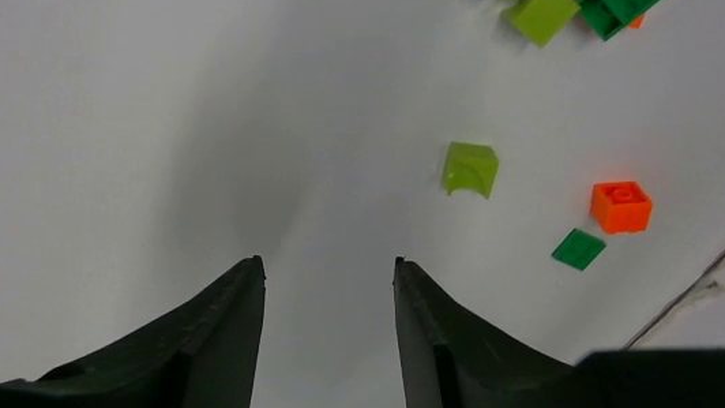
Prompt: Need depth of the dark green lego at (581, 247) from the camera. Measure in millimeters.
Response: 222

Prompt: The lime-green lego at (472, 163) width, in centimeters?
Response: 1.8

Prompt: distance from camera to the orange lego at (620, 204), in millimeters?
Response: 198

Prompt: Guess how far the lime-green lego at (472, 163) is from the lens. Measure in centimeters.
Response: 19.1

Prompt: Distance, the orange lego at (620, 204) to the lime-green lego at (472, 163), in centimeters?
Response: 6.0

